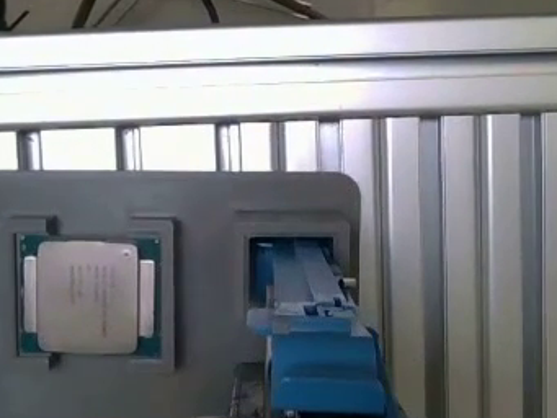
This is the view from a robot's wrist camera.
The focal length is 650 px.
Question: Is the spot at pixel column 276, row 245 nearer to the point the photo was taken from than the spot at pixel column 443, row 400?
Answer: Yes

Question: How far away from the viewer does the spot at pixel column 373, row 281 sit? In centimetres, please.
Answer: 26.5 cm

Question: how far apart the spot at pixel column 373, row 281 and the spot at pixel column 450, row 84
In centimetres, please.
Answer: 8.6 cm

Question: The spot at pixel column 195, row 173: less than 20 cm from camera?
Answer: No

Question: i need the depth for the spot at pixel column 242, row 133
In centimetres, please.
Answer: 26.1 cm

